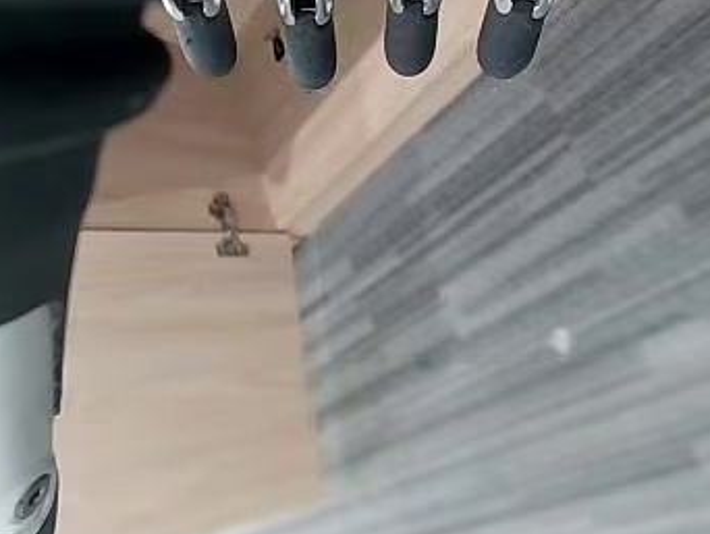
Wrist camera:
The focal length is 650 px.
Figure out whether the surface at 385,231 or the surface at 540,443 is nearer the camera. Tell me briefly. Closer: the surface at 540,443
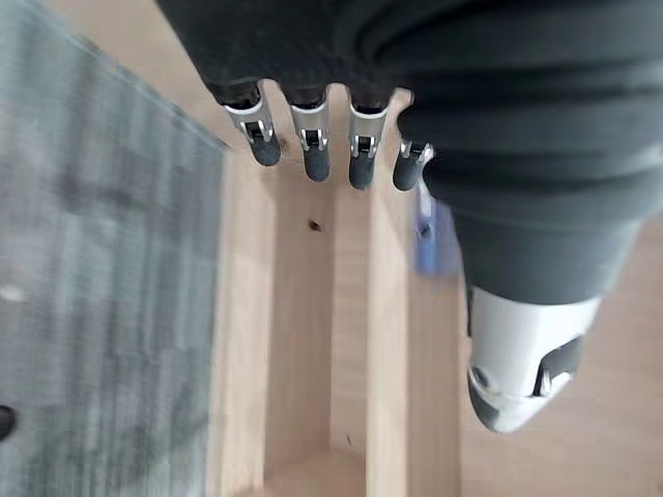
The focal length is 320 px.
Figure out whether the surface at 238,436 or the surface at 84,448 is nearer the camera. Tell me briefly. Closer: the surface at 84,448
